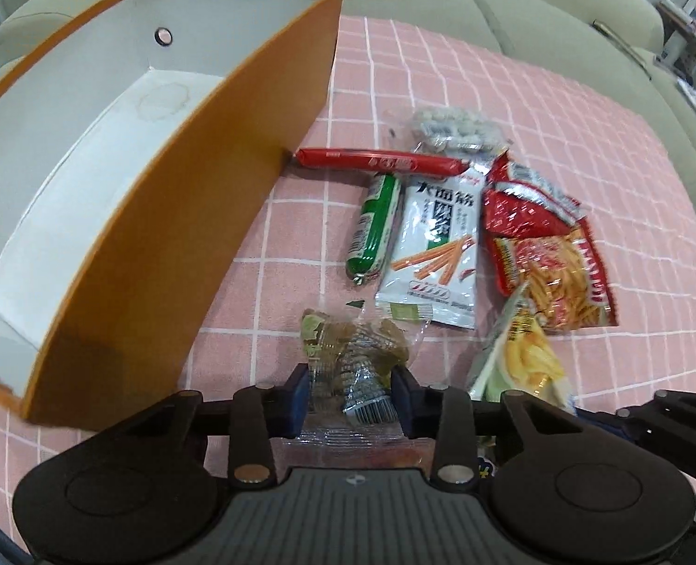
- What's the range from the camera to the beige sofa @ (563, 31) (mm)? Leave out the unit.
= 542
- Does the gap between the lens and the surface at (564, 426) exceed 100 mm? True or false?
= false
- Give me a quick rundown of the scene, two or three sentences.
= A black two-jaw gripper is over a clear-wrapped snack on a pink cloth with a white grid pattern. More packaged snacks lie beyond it and to its right, and an open box with an orange-brown outside and a white inside is on the left. Pale green upholstery is visible at the back.
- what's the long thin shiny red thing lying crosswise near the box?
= A red wrapped snack stick, probably a sausage.
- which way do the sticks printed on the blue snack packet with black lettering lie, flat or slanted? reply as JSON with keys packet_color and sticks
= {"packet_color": "white, not blue", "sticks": "slanted"}
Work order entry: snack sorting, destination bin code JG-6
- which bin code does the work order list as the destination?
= The destination bin code is JG-6.
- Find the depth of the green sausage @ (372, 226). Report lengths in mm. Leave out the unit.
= 206
